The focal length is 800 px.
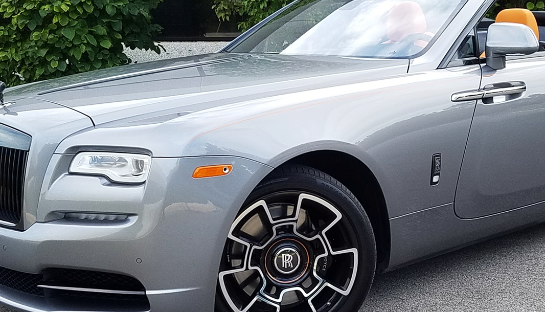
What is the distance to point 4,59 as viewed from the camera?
765 centimetres

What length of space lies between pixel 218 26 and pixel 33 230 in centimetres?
701

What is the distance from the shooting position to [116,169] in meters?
2.73

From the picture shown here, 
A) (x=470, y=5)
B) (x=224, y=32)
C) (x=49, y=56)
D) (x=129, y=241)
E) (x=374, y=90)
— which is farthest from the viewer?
(x=224, y=32)

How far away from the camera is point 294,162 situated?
10.1ft

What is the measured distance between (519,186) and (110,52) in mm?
4883

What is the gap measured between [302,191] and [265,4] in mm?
4605

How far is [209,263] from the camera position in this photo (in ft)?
9.17

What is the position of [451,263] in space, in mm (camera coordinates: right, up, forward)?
(929, -560, 4088)

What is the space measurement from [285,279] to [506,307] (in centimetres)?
108

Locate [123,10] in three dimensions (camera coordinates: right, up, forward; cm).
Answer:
(-137, 135, 747)

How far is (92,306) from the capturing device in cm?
282

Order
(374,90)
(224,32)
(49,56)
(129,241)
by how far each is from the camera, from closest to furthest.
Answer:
(129,241), (374,90), (49,56), (224,32)

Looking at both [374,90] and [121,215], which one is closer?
[121,215]

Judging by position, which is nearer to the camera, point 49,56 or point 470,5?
point 470,5

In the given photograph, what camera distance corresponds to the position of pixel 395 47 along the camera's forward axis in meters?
3.72

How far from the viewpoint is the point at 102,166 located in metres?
2.73

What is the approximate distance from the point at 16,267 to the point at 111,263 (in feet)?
1.22

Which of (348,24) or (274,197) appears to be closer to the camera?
(274,197)

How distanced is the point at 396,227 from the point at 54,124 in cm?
144

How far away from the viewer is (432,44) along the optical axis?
3627mm

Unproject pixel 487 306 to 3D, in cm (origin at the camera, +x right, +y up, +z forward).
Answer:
(96, -67, 350)

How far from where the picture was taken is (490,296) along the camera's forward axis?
3.61 metres
